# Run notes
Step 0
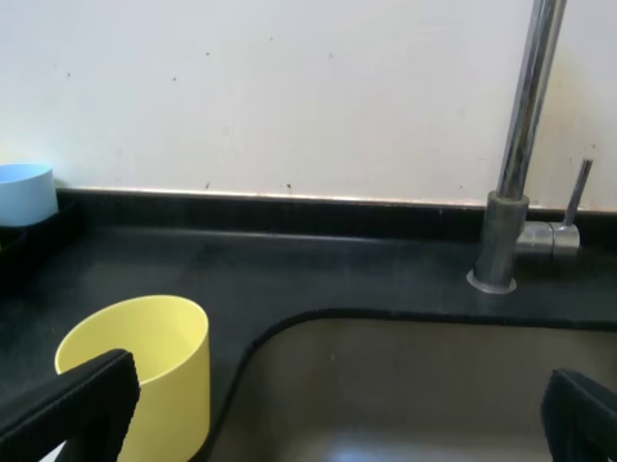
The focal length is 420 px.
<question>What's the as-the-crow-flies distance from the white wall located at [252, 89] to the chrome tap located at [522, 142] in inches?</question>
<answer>11.4 inches</answer>
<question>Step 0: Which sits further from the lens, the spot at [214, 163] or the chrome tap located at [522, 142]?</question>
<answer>the spot at [214, 163]</answer>
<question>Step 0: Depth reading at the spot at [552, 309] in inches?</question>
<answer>14.8 inches</answer>
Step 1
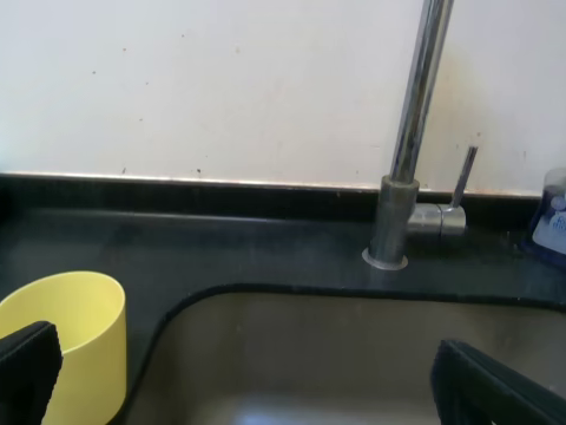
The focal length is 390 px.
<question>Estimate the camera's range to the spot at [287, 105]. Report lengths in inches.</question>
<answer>18.6 inches</answer>
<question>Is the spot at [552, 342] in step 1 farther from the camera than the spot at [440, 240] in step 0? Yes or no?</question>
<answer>no</answer>
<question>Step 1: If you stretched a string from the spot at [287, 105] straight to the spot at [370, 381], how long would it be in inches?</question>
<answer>13.0 inches</answer>
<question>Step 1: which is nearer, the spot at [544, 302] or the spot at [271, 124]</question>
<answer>the spot at [544, 302]</answer>
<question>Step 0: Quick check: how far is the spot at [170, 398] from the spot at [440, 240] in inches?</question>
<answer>14.3 inches</answer>
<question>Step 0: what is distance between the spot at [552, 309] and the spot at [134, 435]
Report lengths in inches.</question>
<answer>13.9 inches</answer>
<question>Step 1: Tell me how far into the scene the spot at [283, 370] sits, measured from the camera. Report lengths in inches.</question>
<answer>16.5 inches</answer>
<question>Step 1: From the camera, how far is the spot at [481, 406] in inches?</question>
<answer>3.2 inches</answer>
